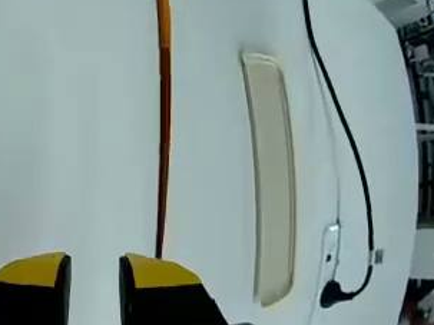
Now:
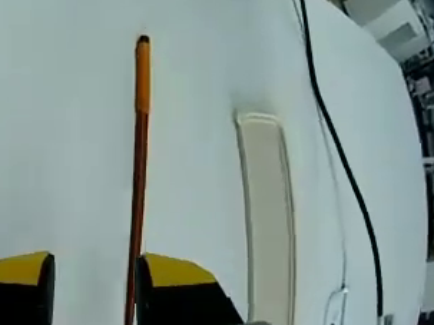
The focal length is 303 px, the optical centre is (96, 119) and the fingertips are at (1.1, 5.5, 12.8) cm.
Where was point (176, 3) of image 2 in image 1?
out of view
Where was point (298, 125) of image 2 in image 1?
[297, 74]
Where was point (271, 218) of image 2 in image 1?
[273, 151]
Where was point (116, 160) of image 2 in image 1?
[145, 89]
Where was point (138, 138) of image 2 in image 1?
[162, 69]
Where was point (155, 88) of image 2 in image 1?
[174, 28]
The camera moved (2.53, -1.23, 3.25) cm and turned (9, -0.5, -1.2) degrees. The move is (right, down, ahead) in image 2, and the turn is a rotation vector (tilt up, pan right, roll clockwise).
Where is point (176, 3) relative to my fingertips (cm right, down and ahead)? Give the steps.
Same point in image 1: out of view, so can't triangulate
Estimated depth ≈ 24.6 cm
Right of the camera ≈ 7.1 cm
Down from the camera ≈ -10.3 cm
Offset = (right, down, depth) − fingertips = (7.1, -10.3, 24.6) − (1.1, 5.5, 12.8) = (6.0, -15.8, 11.8) cm
If I closed now, would that point be between the fingertips? no
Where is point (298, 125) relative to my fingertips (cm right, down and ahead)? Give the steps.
Same point in image 1: (297, 74)
Lens distortion: too large to triangulate
Estimated depth ≈ 24.8 cm
Right of the camera ≈ 19.8 cm
Down from the camera ≈ 0.5 cm
Offset = (right, down, depth) − fingertips = (19.8, 0.5, 24.8) − (1.1, 5.5, 12.8) = (18.7, -5.0, 12.0) cm
If I closed now, would that point be between the fingertips? no
